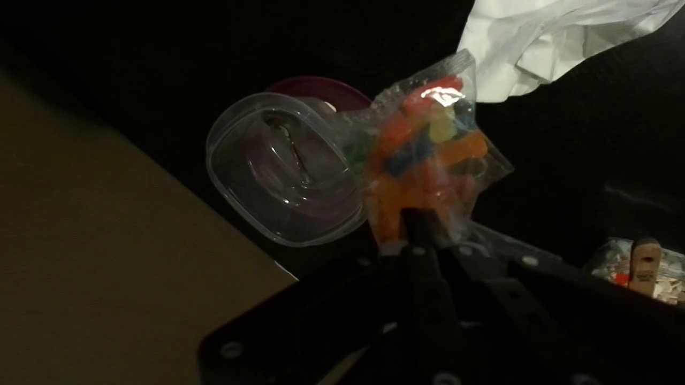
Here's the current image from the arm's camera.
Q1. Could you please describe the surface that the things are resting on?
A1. They are resting on a dark, nearly black surface in dim light.

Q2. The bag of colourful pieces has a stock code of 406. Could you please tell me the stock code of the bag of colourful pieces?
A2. The stock code of the bag of colourful pieces is 406.

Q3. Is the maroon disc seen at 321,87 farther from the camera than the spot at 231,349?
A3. Yes.

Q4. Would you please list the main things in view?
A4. Clear plastic container, bag of colourful pieces, maroon round object, crumpled white material, another bag at the right, black gripper

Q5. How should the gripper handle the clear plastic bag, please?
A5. Grip the bag gently but securely, so that the thin plastic doesn't tear and spill the colourful pieces inside.

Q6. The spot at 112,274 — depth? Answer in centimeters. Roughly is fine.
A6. Around 44 cm.

